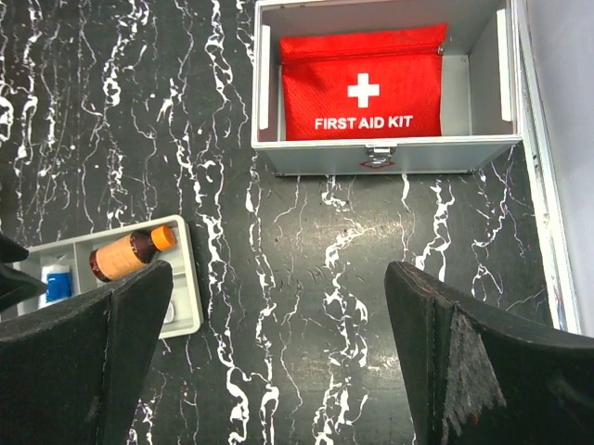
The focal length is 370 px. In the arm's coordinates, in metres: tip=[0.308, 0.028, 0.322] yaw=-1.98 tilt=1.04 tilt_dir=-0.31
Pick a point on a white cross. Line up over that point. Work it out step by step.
White cross: pixel (362, 90)
Where the gripper would land: (325, 275)
Offset right in the image ≈ 0.049 m
Offset up in the image ≈ 0.211 m
Image right, in the arm's axes = (cos(yaw), sin(yaw)) = (cos(-1.98), sin(-1.98)) = (-0.398, -0.917)
Image up, in the arm's axes = (-sin(yaw), cos(yaw)) = (0.917, -0.398)
Move = offset right * image right + offset up * image up = 0.049 * (-0.398, -0.917) + 0.211 * (0.917, -0.398) = (0.174, -0.129) m
Target = tip + move = (0.308, 0.028) + (0.174, -0.129) = (0.482, -0.101) m
Distance to move = sqrt(0.174^2 + (-0.129)^2) = 0.217 m
Lined up already (within 0.02 m)? 0.217 >= 0.02, so no
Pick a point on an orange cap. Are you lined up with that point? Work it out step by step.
Orange cap: pixel (163, 238)
Where the gripper would land: (325, 275)
Offset right in the image ≈ -0.194 m
Offset up in the image ≈ 0.046 m
Image right, in the arm's axes = (cos(yaw), sin(yaw)) = (cos(-1.98), sin(-1.98)) = (-0.398, -0.917)
Image up, in the arm's axes = (-sin(yaw), cos(yaw)) = (0.917, -0.398)
Move = offset right * image right + offset up * image up = -0.194 * (-0.398, -0.917) + 0.046 * (0.917, -0.398) = (0.119, 0.160) m
Target = tip + move = (0.308, 0.028) + (0.119, 0.160) = (0.427, 0.188) m
Distance to move = sqrt(0.119^2 + 0.160^2) = 0.199 m
Lined up (within 0.02 m)? 0.199 >= 0.02, so no
